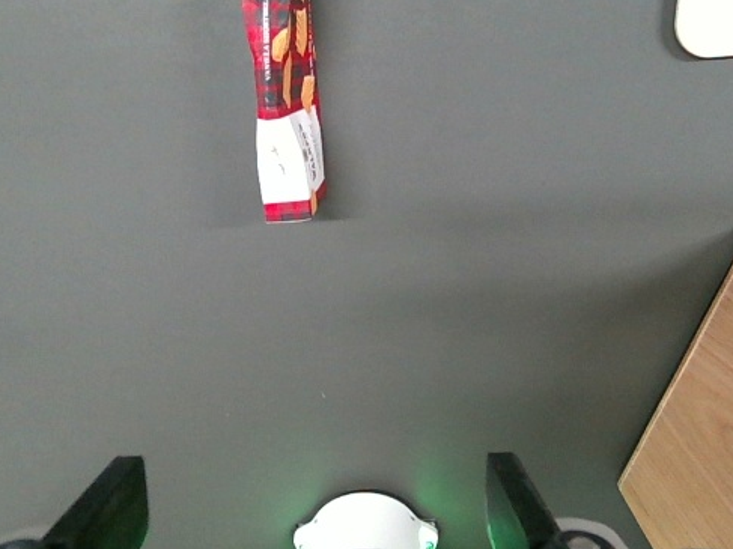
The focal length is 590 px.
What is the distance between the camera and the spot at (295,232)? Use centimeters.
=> approx. 62.0 centimeters
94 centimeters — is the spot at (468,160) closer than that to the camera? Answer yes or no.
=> yes
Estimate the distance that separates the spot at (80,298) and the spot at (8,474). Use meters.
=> approx. 0.291 meters
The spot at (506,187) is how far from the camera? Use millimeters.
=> approx. 600 millimeters
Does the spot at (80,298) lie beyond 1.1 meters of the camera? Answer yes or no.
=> no
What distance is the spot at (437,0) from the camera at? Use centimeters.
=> approx. 53.5 centimeters
